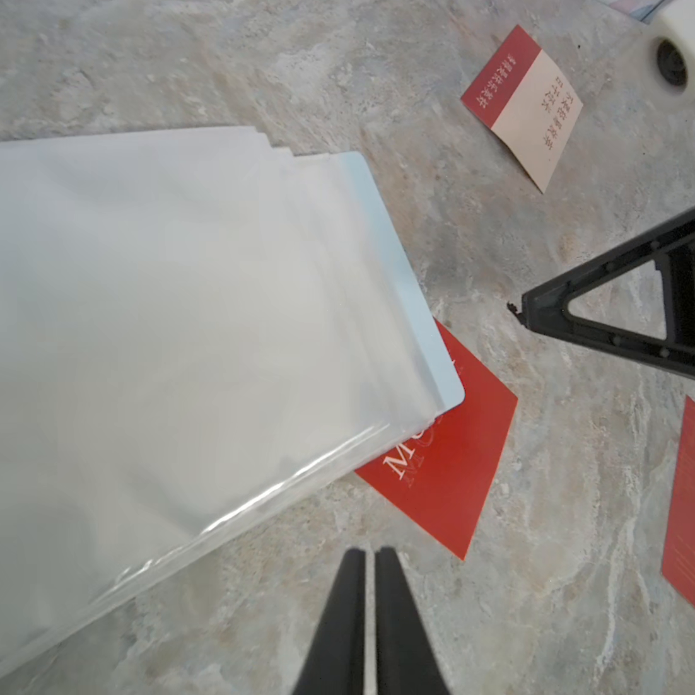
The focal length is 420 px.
(1) A list sorted from nearest to farthest from the camera puts the red-and-cream card at <521, 97> before the red card at <432, 475>. Is that order wrong or correct?
Solution: wrong
(2) In standard image coordinates, where y grows downward, which of the red-and-cream card at <521, 97> or the red card at <432, 475> has the larger y value?
Solution: the red card
(3) If a plan requires the red-and-cream card at <521, 97> to be right of the gripper in the camera view, is that requirement met?
Solution: yes
